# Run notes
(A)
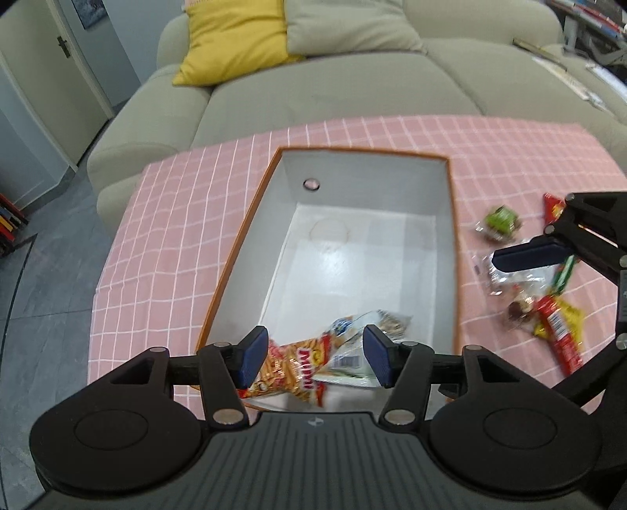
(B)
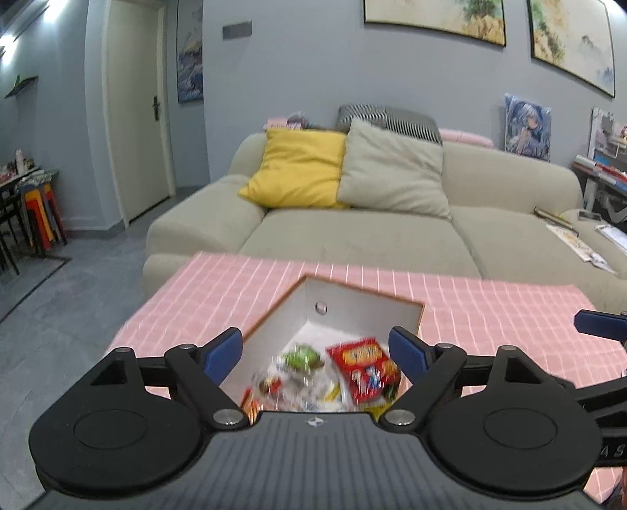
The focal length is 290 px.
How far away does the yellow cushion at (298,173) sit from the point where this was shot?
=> around 42.3 inches
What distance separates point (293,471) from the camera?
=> around 1.8 inches
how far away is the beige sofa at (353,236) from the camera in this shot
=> around 34.3 inches
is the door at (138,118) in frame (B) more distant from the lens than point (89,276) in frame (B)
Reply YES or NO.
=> YES
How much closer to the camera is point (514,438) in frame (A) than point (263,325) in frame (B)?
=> 14.2 inches
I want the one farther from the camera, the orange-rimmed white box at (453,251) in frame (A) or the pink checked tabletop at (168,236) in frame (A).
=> the pink checked tabletop
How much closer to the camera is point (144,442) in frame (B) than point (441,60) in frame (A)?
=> 24.8 inches
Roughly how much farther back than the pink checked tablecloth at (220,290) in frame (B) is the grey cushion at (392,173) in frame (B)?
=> around 15.4 inches
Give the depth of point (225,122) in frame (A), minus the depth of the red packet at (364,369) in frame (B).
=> 9.3 inches
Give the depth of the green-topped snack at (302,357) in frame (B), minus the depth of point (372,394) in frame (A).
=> 3.7 inches
